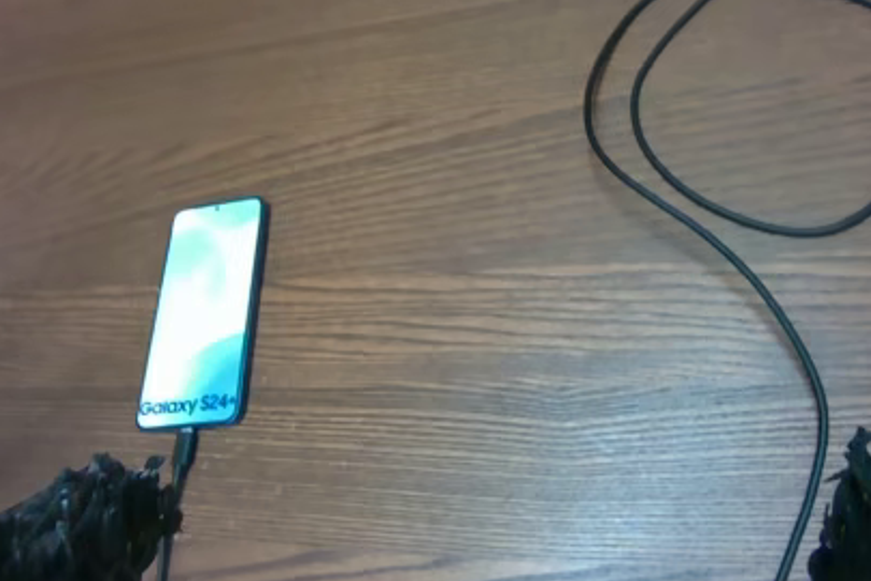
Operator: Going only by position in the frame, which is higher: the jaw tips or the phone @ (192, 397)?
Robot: The phone @ (192, 397) is higher in the frame.
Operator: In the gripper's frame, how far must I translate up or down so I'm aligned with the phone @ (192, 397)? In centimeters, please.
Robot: It's 19.8 cm down in the gripper's frame.
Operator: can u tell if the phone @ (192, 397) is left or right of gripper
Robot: Left.
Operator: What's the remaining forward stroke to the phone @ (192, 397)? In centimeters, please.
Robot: About 28.5 cm along the axis.
